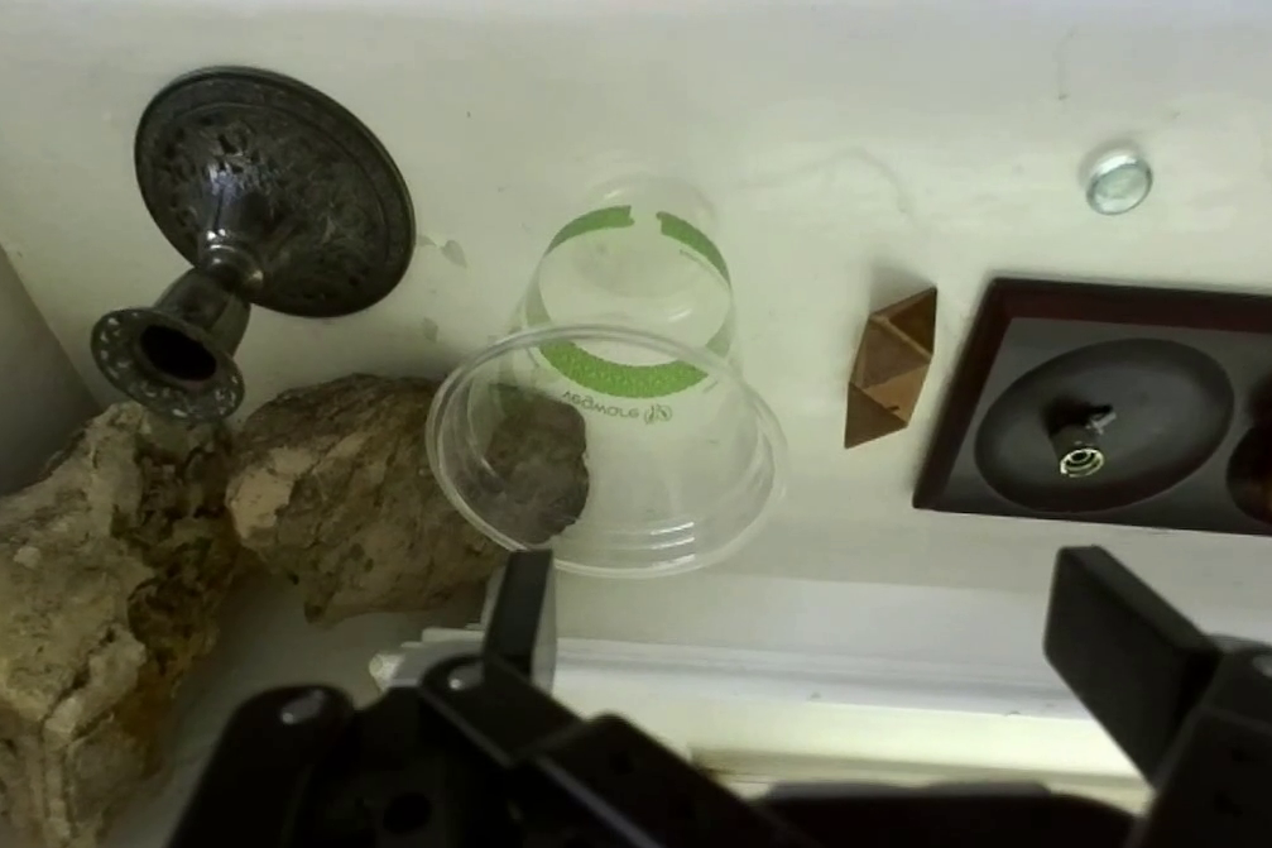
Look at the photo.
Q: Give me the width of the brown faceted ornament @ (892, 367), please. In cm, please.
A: 2.4 centimeters.
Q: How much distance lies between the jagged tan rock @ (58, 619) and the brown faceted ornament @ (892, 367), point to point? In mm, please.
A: 297 millimeters.
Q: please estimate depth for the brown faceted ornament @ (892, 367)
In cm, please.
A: 32.4 centimeters.
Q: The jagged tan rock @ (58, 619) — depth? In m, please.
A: 0.311 meters.
